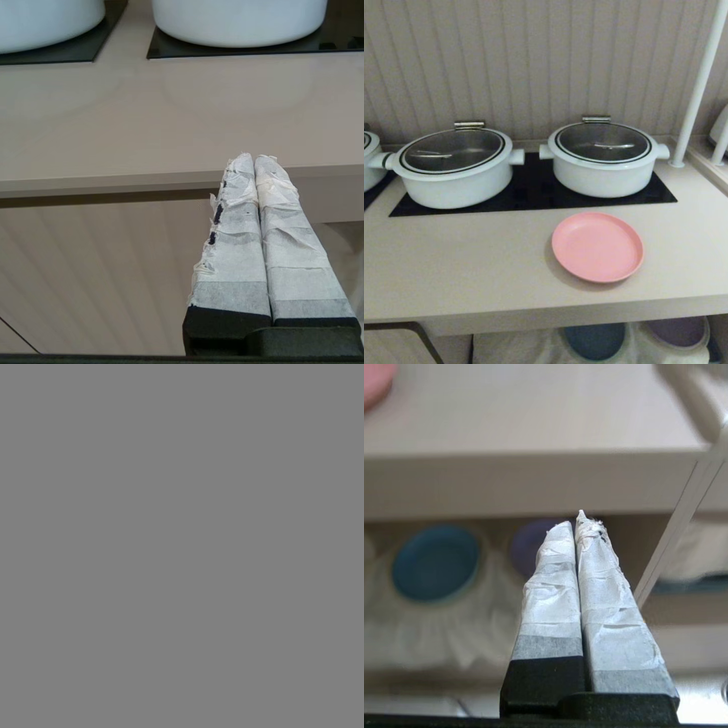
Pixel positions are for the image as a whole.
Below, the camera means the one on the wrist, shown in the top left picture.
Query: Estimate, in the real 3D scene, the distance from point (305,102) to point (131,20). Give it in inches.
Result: 17.9
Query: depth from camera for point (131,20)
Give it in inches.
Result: 27.7
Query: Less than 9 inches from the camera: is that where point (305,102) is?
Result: nope
